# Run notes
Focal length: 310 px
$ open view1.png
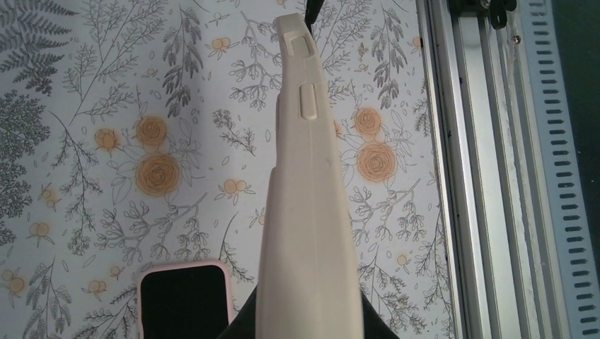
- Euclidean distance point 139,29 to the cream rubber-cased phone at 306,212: 305 mm
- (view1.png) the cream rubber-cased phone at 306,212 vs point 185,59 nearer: the cream rubber-cased phone at 306,212
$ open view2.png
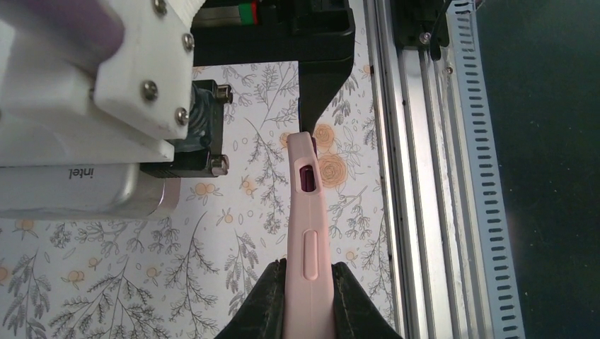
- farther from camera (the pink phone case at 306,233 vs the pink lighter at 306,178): the pink lighter
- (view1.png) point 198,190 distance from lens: 276 mm
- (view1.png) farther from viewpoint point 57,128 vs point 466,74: point 466,74
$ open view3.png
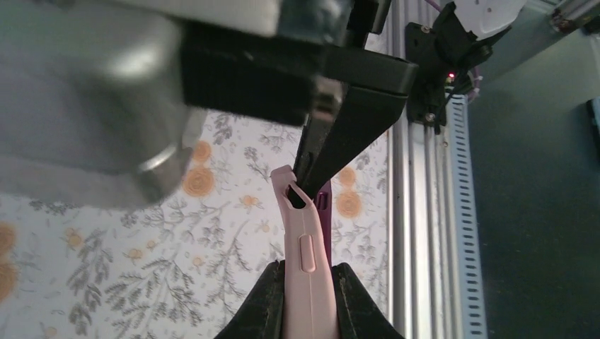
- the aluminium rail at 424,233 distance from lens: 445 mm
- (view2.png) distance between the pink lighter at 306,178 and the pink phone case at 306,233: 30 mm
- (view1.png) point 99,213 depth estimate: 265 mm
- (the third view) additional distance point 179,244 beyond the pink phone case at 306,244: 266 mm
